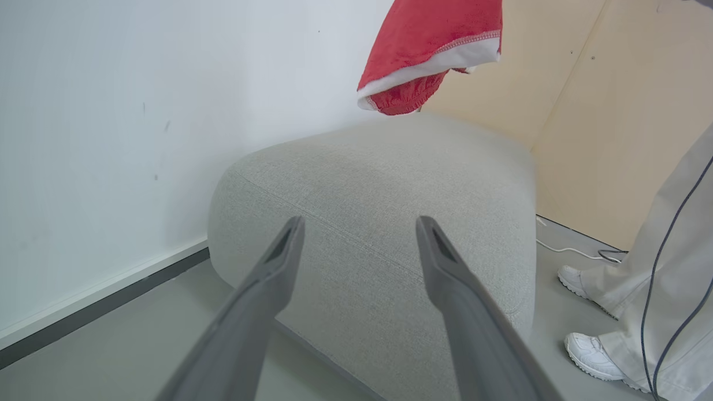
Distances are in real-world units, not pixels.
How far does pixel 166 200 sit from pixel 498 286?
59.3 centimetres

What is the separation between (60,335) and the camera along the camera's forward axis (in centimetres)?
44.1

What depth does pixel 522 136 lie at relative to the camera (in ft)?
4.598

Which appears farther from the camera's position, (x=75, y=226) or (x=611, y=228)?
(x=611, y=228)

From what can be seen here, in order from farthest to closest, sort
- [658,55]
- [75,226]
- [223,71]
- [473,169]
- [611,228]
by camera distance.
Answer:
[611,228] > [658,55] > [473,169] > [223,71] > [75,226]

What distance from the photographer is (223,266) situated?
500 millimetres

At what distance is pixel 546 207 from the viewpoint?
1.456 m

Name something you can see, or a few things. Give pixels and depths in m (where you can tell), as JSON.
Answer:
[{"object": "seat", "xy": [381, 226], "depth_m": 0.399}, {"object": "cable", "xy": [572, 249]}, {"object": "beige panel", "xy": [623, 111], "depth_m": 1.185}, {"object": "garment", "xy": [433, 48]}]

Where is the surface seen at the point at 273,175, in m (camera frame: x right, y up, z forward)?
(-0.135, 0.041, 0.460)

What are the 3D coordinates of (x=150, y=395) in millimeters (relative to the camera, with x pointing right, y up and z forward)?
(-326, -308, 407)

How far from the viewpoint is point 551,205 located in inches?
56.75

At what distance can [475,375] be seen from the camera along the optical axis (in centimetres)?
6.4

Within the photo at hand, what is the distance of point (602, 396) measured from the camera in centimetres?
59.1

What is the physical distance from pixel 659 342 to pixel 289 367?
0.765m

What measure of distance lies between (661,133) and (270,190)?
1637 mm

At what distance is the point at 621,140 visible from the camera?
47.88 inches

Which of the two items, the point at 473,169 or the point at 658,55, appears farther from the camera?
the point at 658,55

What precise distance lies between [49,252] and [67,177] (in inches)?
4.84
